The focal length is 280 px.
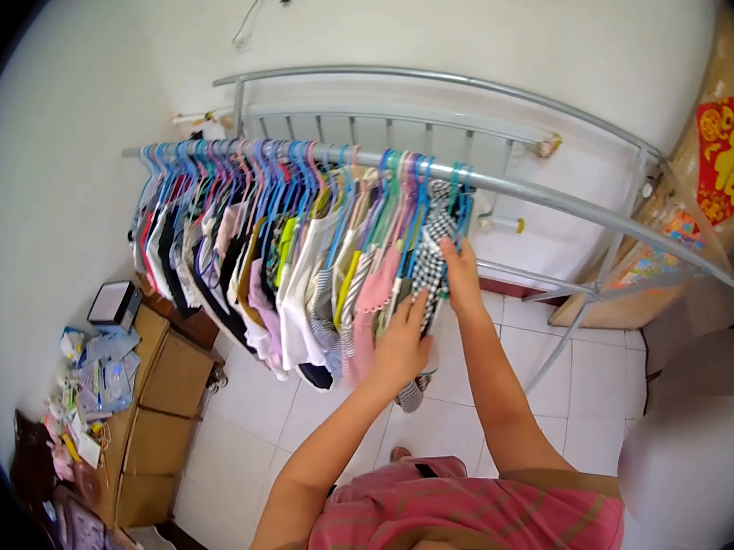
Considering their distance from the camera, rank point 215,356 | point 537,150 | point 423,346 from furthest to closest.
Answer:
point 215,356, point 537,150, point 423,346

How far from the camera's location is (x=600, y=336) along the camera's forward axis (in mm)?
1298

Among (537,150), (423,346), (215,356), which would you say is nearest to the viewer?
(423,346)

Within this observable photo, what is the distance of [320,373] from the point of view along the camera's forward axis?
761mm

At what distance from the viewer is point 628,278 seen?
35.28 inches

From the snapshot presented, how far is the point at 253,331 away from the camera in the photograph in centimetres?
61.4

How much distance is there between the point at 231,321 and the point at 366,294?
427 millimetres

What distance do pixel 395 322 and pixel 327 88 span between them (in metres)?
0.881

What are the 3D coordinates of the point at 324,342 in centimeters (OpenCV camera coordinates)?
(-8.2, 13.0, 52.8)

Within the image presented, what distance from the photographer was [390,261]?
460 millimetres

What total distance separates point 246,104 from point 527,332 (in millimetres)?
1799

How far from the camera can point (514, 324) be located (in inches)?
56.40

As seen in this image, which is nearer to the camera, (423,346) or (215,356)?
(423,346)

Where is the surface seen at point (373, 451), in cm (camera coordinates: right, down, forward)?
(1.8, 83.0, 114.2)

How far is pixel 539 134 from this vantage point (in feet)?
2.375

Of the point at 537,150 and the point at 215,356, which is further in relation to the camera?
the point at 215,356

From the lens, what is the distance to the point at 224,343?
1.535 metres

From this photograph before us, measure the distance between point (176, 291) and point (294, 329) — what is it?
39.0cm

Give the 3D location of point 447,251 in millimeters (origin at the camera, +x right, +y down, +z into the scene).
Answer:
(127, -37, 433)

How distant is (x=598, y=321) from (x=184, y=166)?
2005mm

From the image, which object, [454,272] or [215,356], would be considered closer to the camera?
[454,272]

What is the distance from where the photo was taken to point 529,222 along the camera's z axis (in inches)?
47.03

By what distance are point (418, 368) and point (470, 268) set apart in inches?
6.76
